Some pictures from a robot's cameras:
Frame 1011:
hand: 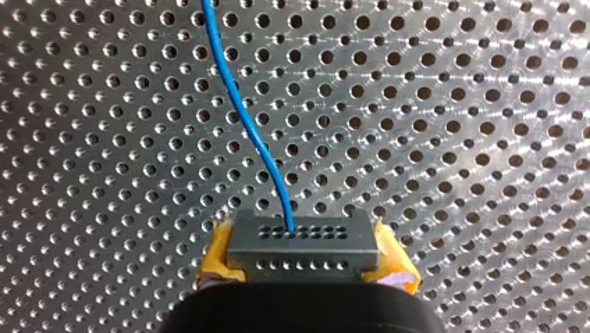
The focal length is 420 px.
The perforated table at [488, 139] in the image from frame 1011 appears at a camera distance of 10.3 inches.
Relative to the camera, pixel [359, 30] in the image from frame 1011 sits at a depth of 9.9 inches.
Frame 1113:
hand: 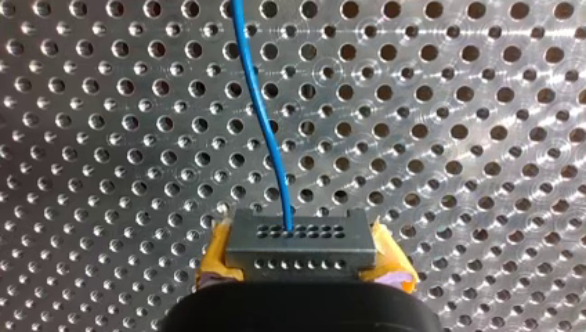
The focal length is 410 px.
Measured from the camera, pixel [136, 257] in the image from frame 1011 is 12.5 inches away.
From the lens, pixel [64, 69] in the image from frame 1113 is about 9.1 inches away.
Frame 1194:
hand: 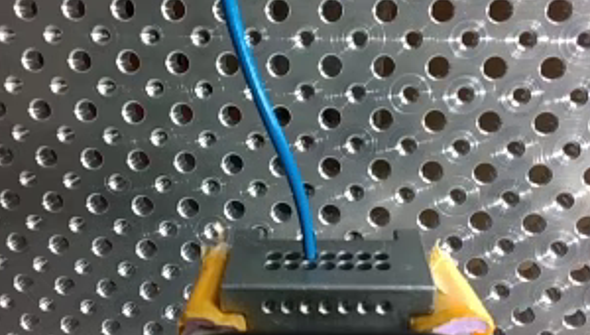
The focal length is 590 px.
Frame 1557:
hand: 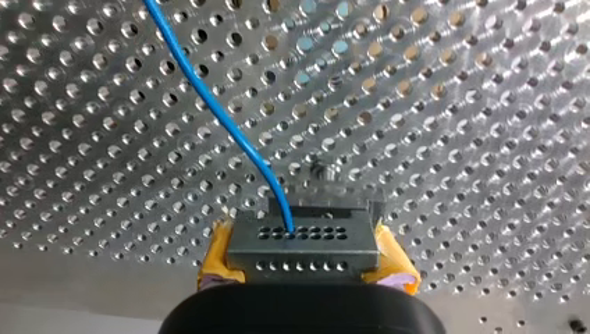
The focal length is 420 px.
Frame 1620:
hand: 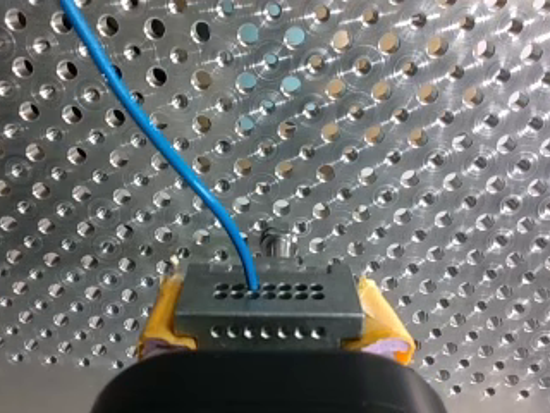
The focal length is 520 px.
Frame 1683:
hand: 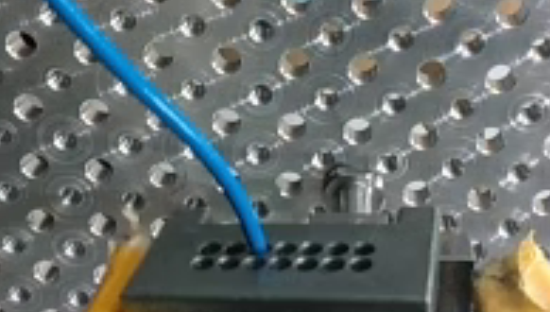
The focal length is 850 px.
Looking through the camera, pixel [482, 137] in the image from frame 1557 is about 10.3 inches away.
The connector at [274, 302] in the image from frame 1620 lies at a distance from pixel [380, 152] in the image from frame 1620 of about 5.9 inches.
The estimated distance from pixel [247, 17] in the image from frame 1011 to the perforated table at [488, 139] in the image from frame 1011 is 6.6 inches.
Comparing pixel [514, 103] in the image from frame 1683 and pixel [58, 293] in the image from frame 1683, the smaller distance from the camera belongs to pixel [514, 103] in the image from frame 1683.
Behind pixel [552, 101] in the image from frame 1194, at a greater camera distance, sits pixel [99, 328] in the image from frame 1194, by 2.4 inches.
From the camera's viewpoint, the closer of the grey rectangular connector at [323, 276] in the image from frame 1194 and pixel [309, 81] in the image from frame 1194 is the grey rectangular connector at [323, 276] in the image from frame 1194.
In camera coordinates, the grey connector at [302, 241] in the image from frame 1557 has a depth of 4.5 inches.
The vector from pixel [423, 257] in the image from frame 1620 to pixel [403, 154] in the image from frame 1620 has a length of 2.3 inches.
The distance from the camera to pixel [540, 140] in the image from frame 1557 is 10.2 inches.
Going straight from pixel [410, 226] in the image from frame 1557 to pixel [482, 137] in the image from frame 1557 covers 3.1 inches.
